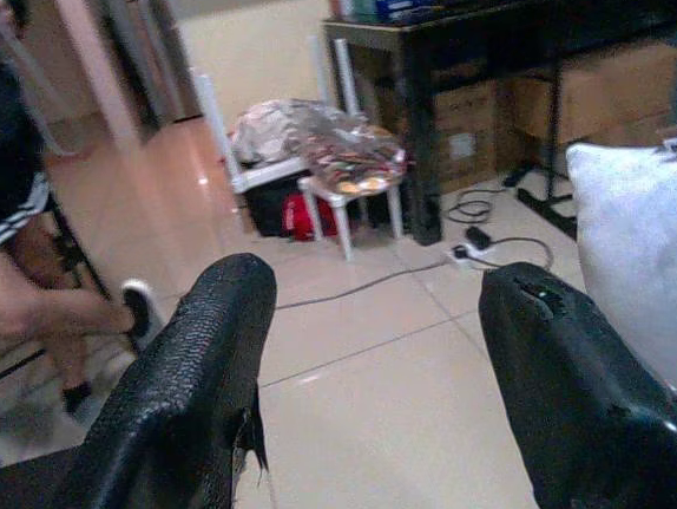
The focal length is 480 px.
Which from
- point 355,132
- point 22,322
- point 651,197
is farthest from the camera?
point 355,132

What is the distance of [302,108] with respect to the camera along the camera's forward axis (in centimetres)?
150.2

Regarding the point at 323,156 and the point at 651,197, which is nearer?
the point at 651,197

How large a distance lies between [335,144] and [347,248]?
0.338 m

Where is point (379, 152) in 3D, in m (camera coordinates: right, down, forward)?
(0.118, -0.295, 1.400)

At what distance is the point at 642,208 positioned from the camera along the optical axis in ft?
0.958

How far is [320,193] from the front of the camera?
59.01 inches

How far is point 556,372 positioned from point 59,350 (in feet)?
4.130

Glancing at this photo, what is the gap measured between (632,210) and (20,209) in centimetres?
102.2

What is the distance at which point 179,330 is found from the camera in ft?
0.224

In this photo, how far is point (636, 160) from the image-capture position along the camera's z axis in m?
0.314

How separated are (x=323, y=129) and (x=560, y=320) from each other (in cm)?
137.8

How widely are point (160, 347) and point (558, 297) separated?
59 mm

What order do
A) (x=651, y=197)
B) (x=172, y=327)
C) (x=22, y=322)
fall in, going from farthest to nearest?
(x=22, y=322) → (x=651, y=197) → (x=172, y=327)

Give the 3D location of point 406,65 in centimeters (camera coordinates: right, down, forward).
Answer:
(18.2, -50.8, 128.8)

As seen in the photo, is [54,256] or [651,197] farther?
[54,256]

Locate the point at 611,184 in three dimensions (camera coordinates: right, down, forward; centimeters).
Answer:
(18.1, -4.6, 31.8)

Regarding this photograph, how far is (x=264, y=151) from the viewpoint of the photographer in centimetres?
167.6

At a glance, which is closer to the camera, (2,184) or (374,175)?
(2,184)

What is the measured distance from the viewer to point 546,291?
78 millimetres

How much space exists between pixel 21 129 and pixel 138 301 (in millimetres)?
477

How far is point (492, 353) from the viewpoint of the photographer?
0.343 feet

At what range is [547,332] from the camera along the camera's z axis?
73mm
